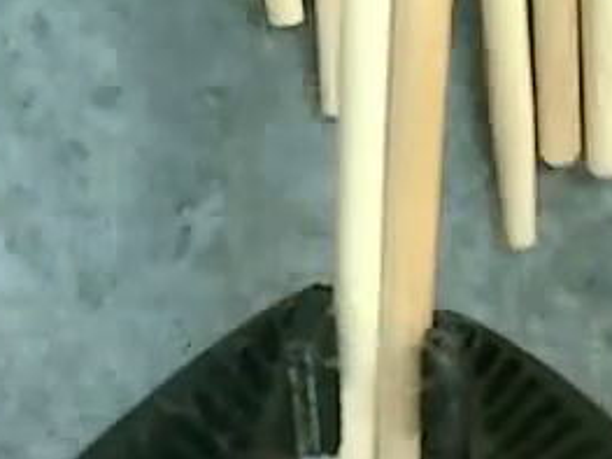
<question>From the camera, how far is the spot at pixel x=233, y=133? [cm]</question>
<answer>14.6</answer>
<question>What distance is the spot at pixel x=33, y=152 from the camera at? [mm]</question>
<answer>149</answer>
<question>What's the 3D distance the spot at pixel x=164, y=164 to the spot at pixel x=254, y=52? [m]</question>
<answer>0.020</answer>
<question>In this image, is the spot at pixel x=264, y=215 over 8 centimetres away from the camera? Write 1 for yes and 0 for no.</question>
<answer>1</answer>
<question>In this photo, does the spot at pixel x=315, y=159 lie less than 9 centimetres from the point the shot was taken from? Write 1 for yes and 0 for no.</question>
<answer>0</answer>
